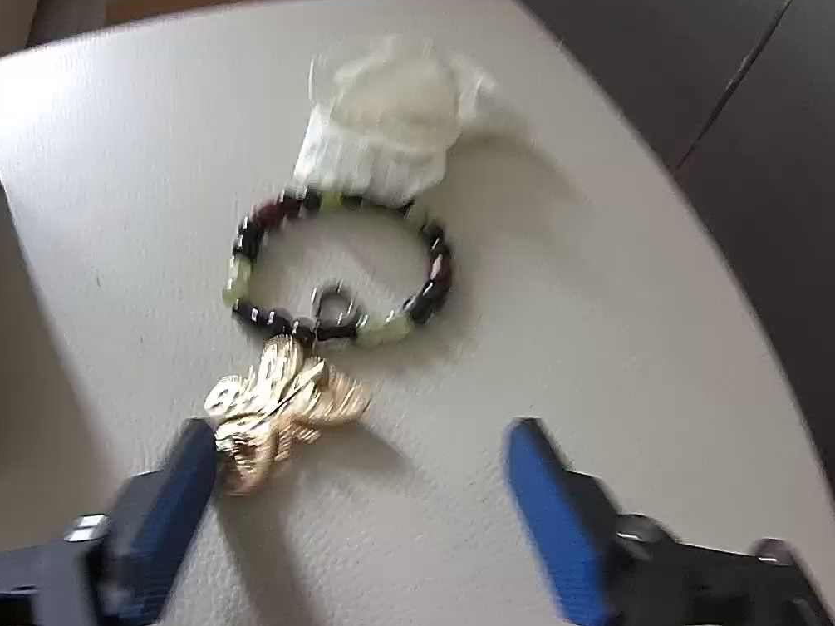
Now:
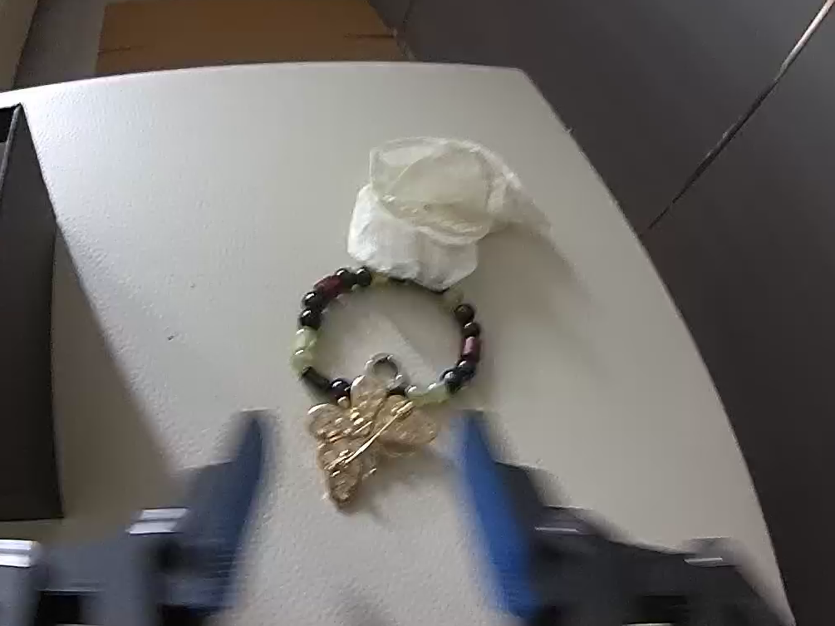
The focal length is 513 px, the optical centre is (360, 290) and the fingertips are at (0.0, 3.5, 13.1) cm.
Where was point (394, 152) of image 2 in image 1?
[347, 63]
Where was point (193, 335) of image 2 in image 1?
[121, 277]
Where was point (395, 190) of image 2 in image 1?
[345, 101]
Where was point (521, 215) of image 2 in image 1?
[498, 122]
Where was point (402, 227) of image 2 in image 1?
[355, 142]
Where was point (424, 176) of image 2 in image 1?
[377, 83]
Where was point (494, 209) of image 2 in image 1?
[465, 116]
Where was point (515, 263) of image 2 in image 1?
[497, 177]
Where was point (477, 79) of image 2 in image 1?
out of view
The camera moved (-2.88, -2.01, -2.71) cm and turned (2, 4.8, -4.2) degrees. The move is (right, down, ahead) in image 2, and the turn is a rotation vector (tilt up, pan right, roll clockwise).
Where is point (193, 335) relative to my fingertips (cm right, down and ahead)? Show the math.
In image 1: (121, 277)
Lens distortion: too large to triangulate
Depth by eye ≈ 16.6 cm
Right of the camera ≈ -5.6 cm
Down from the camera ≈ 1.5 cm
From the fingertips = (right, down, depth) − fingertips = (-5.6, 1.5, 16.6) − (0.0, 3.5, 13.1) = (-5.6, -2.0, 3.5) cm
Would closing now pinch that exact spot? no
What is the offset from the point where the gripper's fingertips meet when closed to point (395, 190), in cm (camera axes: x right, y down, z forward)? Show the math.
In image 1: (345, 101)
Lens distortion: small
Without the rotation = (345, 101) rotated by (-2, -4.8, 4.2) degrees = (315, 118)
Shift in x = 315 − 395 = -80 px
Pixels from centre = 315 − 360 = -45 px
Depth = (focal length × move right − pixels from centre × move ahead) ÷ shift = (513 × (-2.88) − (-45) × (-2.71)) ÷ (-80) = (-1477.44 − 121.95) ÷ (-80) = -1599.39 ÷ (-80) = 20.0 cm
Right of the camera = (x − centre x) × depth ÷ focal length = (395 − 360) × 20.0 ÷ 513 = 1.4 cm
Down from the camera = (y − centre y) × depth ÷ focal length = (190 − 290) × 20.0 ÷ 513 = -3.9 cm
From the fingertips = (right, down, depth) − fingertips = (1.4, -3.9, 20.0) − (0.0, 3.5, 13.1) = (1.4, -7.4, 6.9) cm
Would closing now pinch that exact spot? no
